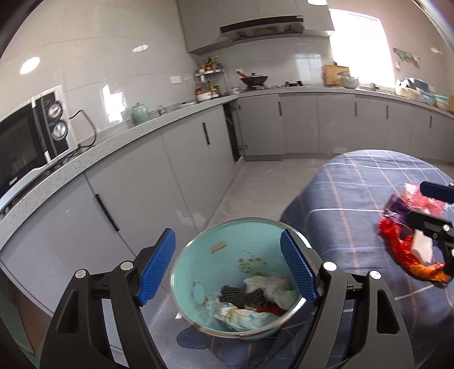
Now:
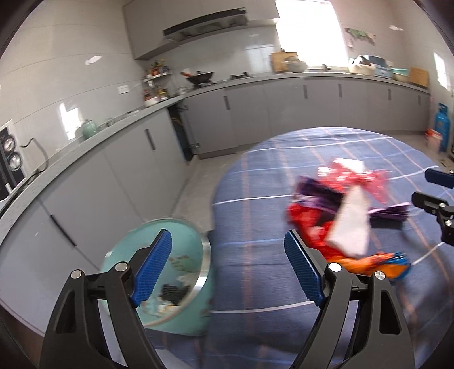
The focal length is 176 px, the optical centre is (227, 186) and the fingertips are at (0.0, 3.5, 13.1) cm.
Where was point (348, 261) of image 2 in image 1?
[422, 267]
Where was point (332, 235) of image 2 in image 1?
[414, 246]
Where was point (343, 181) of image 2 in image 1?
[415, 203]
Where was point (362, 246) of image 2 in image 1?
[430, 256]
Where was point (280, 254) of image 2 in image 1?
[378, 259]
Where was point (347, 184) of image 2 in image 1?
[419, 206]
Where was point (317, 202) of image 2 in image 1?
[400, 219]
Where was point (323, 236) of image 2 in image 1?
[407, 246]
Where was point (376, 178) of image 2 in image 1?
[438, 204]
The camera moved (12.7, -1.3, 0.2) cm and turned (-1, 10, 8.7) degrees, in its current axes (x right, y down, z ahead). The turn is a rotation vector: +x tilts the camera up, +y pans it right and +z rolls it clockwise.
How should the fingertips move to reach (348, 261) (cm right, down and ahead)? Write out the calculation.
Match in image 1: (422, 267)
Lens distortion: too large to triangulate
Depth ≈ 14.1 cm
Right of the camera ≈ 12.9 cm
Down from the camera ≈ 7.9 cm
Offset = (right, down, depth) - fingertips = (12.9, 7.9, 14.1) - (0.0, 3.5, 13.1) = (12.9, 4.4, 1.0) cm
Between the fingers? no
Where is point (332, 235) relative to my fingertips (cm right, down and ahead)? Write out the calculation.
Match in image 1: (414, 246)
Lens distortion: too large to triangulate
Depth ≈ 16.3 cm
Right of the camera ≈ 11.6 cm
Down from the camera ≈ 5.4 cm
Offset = (right, down, depth) - fingertips = (11.6, 5.4, 16.3) - (0.0, 3.5, 13.1) = (11.6, 1.9, 3.2) cm
Between the fingers? no
